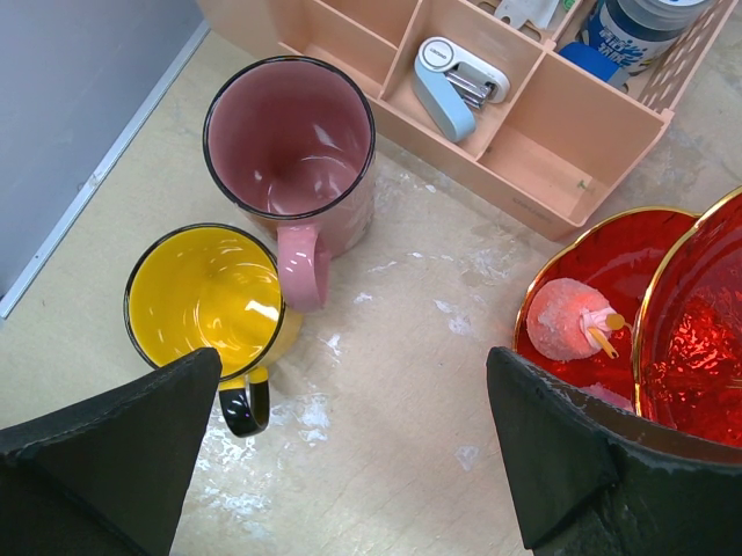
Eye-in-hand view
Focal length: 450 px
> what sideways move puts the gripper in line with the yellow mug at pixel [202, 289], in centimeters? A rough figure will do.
11 cm left
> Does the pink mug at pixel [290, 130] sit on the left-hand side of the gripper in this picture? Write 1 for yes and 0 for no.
1
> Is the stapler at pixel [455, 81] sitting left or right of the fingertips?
Right
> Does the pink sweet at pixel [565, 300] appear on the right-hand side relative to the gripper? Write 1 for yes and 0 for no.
1
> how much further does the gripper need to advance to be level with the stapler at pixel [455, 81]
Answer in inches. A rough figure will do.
~9 in
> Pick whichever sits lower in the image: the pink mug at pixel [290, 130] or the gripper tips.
The gripper tips
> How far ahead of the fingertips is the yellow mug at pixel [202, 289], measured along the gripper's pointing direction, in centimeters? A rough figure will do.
~13 cm
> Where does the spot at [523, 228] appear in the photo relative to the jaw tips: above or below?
Above
